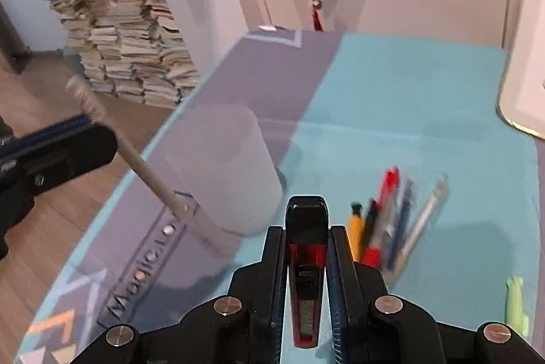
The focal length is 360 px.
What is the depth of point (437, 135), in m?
0.340
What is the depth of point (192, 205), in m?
0.342
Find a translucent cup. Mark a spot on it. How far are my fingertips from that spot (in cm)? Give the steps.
Where the fingertips would meet: pixel (307, 242), depth ≈ 12.9 cm
Translucent cup: pixel (216, 150), depth ≈ 28.5 cm
Ahead = object depth − fingertip depth = 28.5 − 12.9 = 15.6 cm
Right of the fingertips ≈ -7.4 cm
Down from the fingertips ≈ -3.2 cm
Straight-line distance = √(ahead² + right² + down²) = √(15.6² + (-7.4)² + (-3.2)²) = 17.6 cm
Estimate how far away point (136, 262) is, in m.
0.304
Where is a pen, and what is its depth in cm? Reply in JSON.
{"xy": [440, 192], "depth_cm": 29.6}
